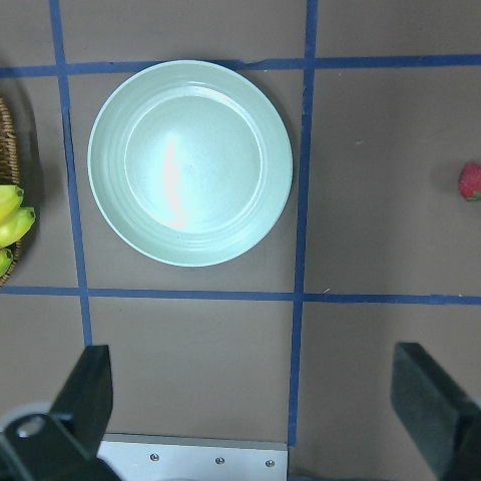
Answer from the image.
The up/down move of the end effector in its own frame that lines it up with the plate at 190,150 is 61 millimeters up.
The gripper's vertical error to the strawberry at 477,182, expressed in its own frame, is 33 millimeters up.
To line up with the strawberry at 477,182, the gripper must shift right.
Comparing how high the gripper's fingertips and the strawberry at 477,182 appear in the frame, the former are lower.
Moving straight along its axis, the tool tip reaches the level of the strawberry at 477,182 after 289 millimeters.
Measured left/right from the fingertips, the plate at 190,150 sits 45 millimeters left.
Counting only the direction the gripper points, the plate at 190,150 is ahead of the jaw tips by 323 millimeters.
